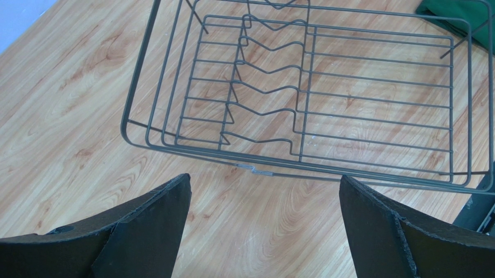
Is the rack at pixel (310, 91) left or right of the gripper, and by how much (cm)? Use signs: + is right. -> 6.4
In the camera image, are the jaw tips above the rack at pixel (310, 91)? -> no
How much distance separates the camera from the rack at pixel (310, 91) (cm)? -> 39.4
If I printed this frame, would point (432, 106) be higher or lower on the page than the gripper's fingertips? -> higher
